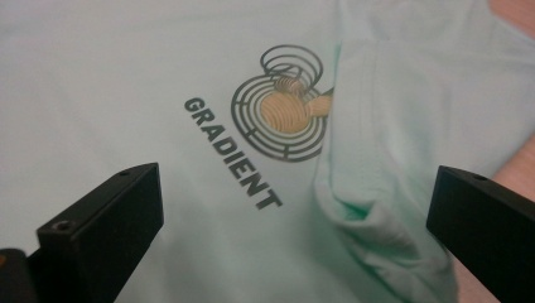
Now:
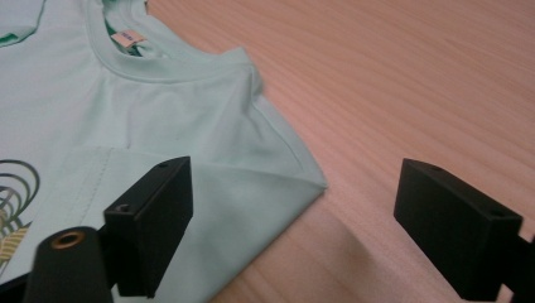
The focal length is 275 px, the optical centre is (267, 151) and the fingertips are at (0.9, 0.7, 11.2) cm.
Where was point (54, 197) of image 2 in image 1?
[342, 73]
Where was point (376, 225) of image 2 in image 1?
out of view
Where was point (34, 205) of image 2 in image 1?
[324, 79]
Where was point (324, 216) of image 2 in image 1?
out of view
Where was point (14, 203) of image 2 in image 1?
[306, 78]
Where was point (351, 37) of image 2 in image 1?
out of view
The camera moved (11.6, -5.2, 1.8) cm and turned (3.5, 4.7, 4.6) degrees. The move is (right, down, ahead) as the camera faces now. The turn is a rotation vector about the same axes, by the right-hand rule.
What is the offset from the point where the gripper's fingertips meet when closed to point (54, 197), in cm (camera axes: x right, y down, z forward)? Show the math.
Same point in image 1: (342, 73)
Lens distortion: small
Without the rotation = (342, 73) rotated by (-3.5, -4.7, -4.6) degrees = (312, 87)
Shift in x = 312 - 54 = 258 px
Pixels from centre = 312 - 267 = 45 px
Depth = (focal length * move right - pixels from centre * move ahead) / shift = (275 * 11.6 - 45 * 1.8) / 258 = (3190 - 81) / 258 = 3109 / 258 = 12.1 cm
Right of the camera = (x - centre x) * depth / focal length = (54 - 267) * 12.1 / 275 = -9.4 cm
Down from the camera = (y - centre y) * depth / focal length = (197 - 151) * 12.1 / 275 = 2.0 cm
From the fingertips = (right, down, depth) - fingertips = (-9.4, 2.0, 12.1) - (0.9, 0.7, 11.2) = (-10.3, 1.3, 0.9) cm
Between the fingers? no
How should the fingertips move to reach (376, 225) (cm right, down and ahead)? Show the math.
Same point in image 1: out of view, so can't triangulate
Estimated depth: about 11.9 cm
Right of the camera = (x - centre x) * depth / focal length = (376 - 267) * 11.9 / 275 = 4.7 cm
Down from the camera = (y - centre y) * depth / focal length = (225 - 151) * 11.9 / 275 = 3.2 cm
From the fingertips = (right, down, depth) - fingertips = (4.7, 3.2, 11.9) - (0.9, 0.7, 11.2) = (3.8, 2.5, 0.7) cm
Between the fingers? no
